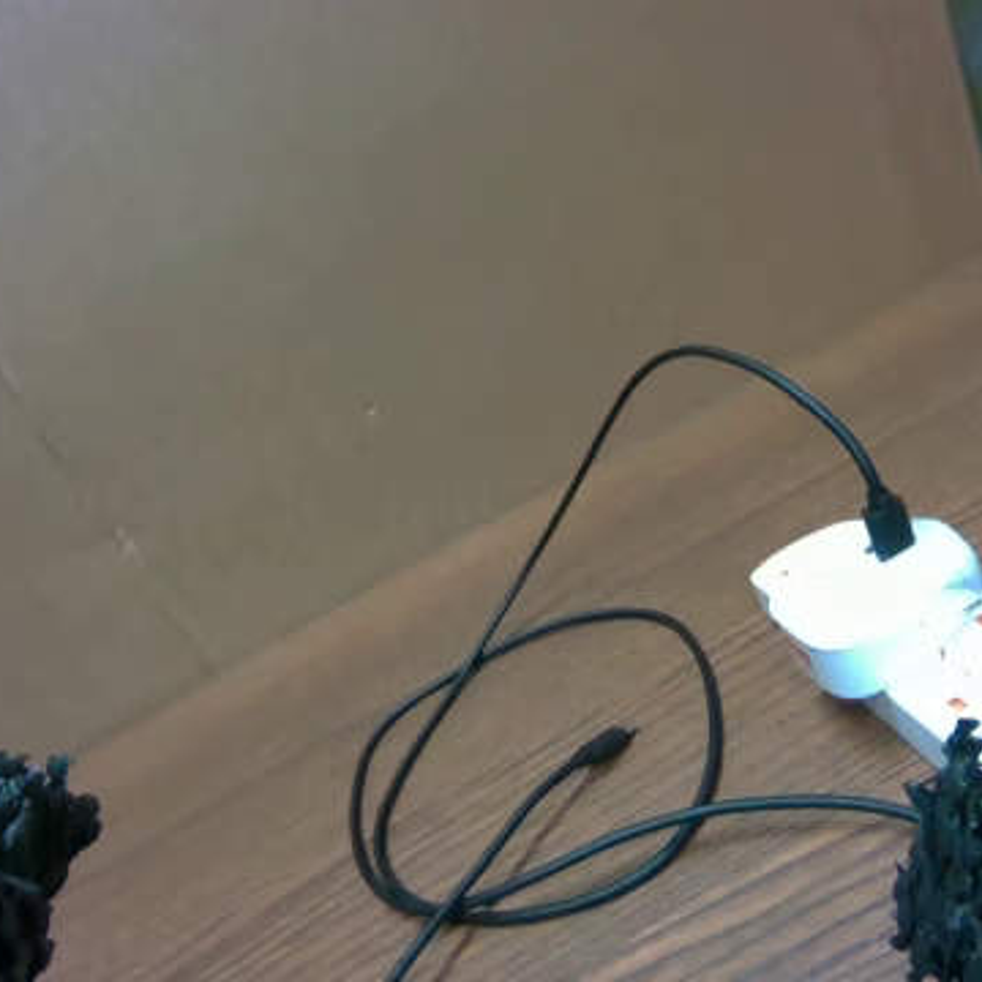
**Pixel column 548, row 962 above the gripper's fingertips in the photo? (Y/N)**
N

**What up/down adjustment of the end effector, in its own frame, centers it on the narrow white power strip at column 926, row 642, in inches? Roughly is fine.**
4 in down

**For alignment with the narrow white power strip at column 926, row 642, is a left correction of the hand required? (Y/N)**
N

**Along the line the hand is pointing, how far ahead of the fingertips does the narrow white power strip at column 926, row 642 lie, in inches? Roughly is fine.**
~7 in

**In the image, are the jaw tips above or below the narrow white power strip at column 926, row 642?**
below

